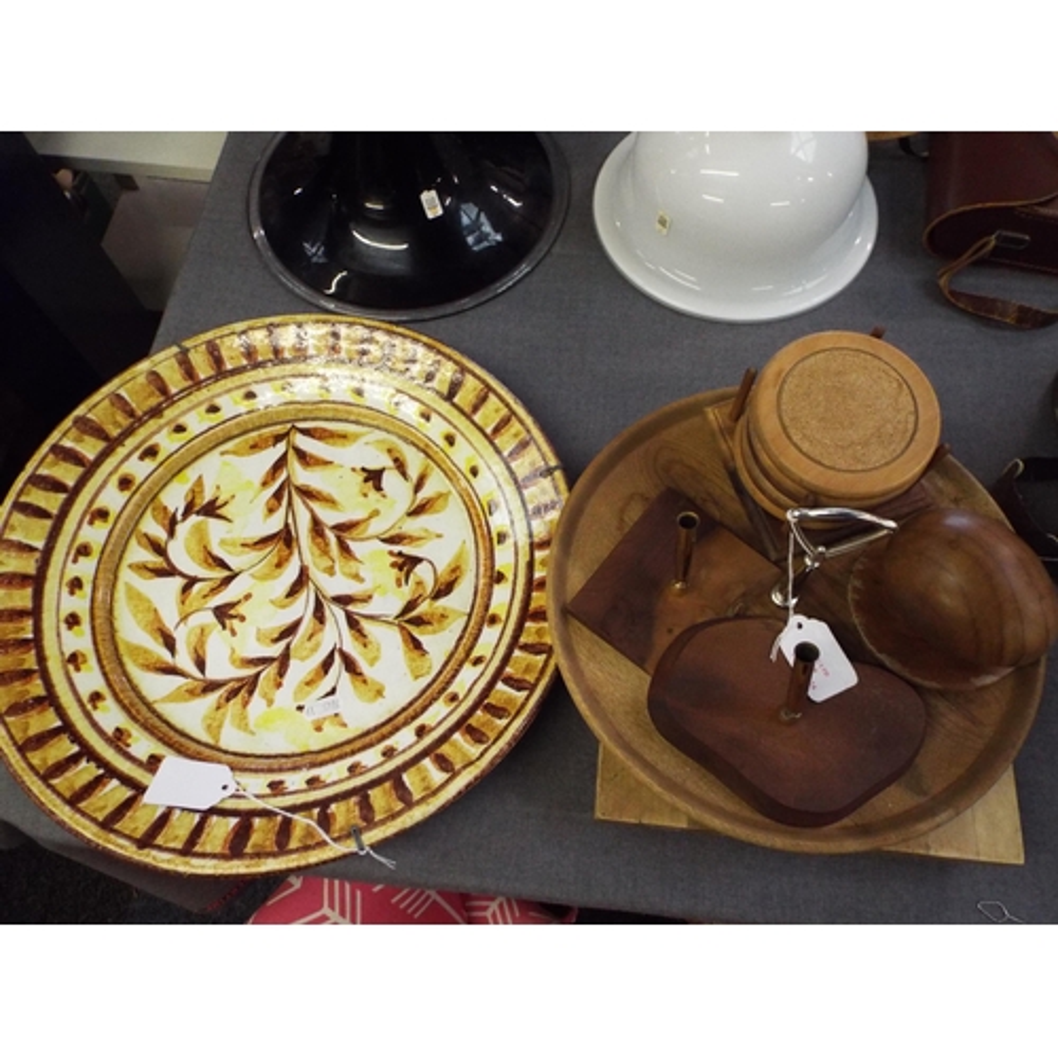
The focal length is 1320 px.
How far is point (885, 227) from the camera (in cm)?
131.8
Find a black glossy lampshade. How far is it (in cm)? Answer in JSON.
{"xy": [407, 216], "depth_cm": 125.9}
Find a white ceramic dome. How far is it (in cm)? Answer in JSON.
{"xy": [737, 219], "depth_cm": 116.3}
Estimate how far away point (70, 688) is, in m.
1.113
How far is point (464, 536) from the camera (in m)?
1.183
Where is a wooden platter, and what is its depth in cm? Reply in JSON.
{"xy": [621, 686], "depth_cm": 102.2}
